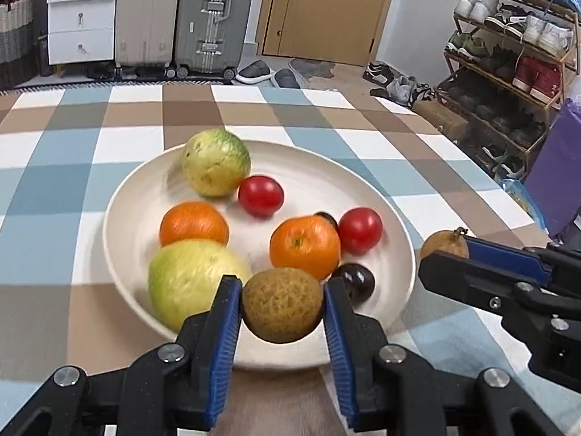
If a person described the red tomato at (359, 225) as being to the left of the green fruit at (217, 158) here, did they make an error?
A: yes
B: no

A

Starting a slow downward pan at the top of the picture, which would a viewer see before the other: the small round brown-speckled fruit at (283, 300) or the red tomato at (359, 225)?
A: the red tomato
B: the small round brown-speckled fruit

A

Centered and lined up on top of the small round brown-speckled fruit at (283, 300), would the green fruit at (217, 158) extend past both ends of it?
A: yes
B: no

A

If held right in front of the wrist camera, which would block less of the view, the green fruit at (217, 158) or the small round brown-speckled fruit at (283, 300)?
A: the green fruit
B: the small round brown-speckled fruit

B

